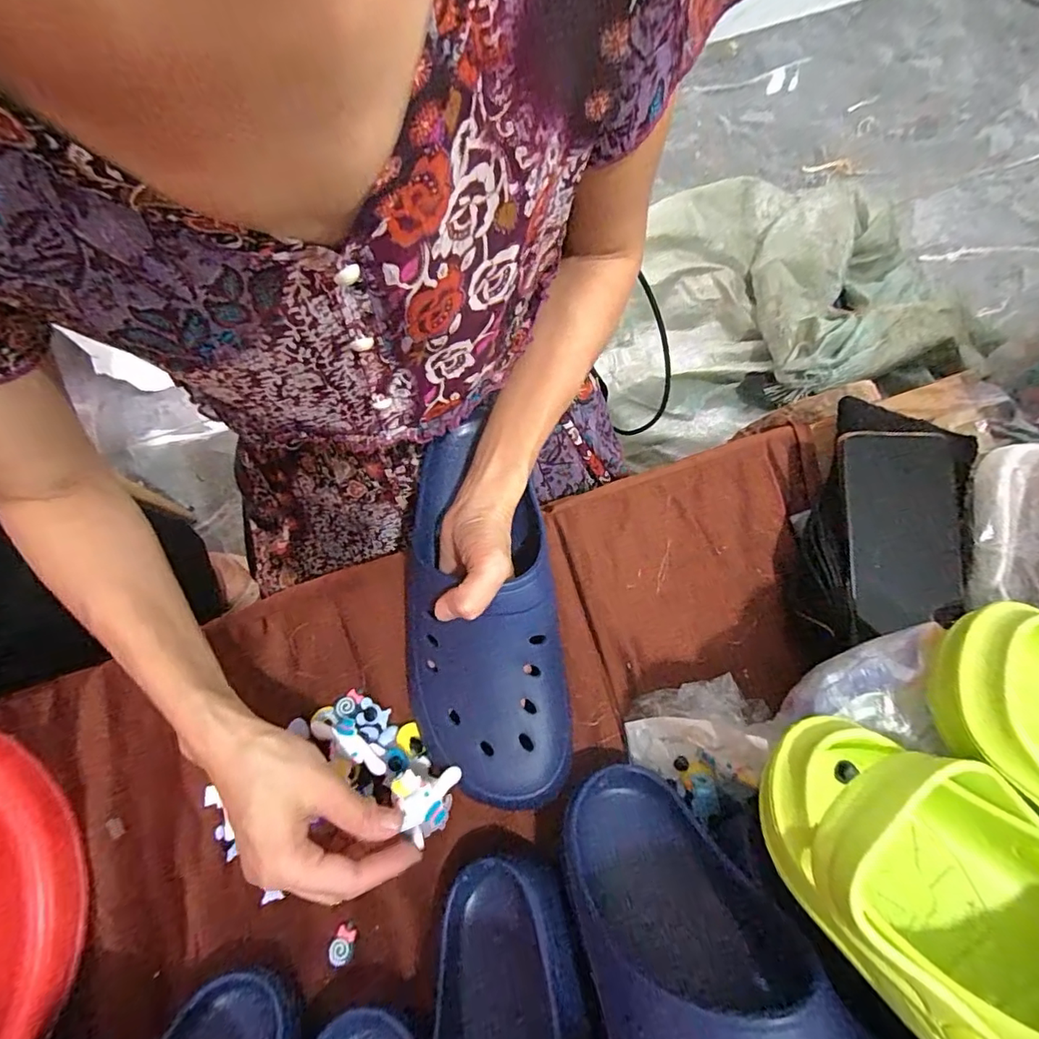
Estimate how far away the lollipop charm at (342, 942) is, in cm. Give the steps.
Endpoints: (346, 922), (337, 969)
Real span ≈ 3.3 cm
Apparent span = sqrt((346 - 337)^2 + (969 - 922)^2) = 48 px
Focal length ≈ 520 px
Depth = focal length * real span / apparent span = 520 * 3.3 / 48 = 35.8 cm
